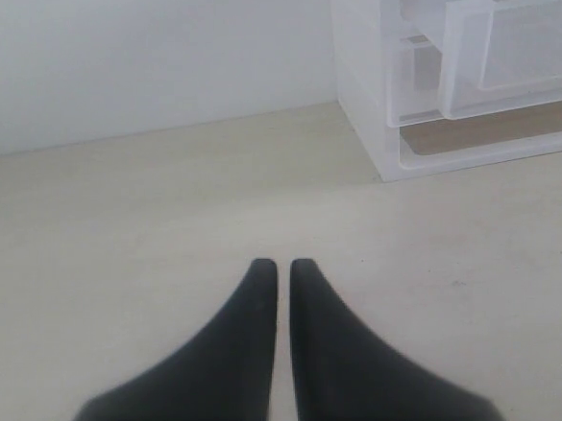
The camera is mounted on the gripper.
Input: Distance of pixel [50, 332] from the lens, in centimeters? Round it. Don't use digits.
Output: Thirty-nine centimetres
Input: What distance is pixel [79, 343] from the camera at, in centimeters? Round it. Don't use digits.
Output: Thirty-seven centimetres
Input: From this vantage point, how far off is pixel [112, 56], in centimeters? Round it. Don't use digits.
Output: Fifty-nine centimetres
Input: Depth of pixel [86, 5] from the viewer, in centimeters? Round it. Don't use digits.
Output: Fifty-five centimetres
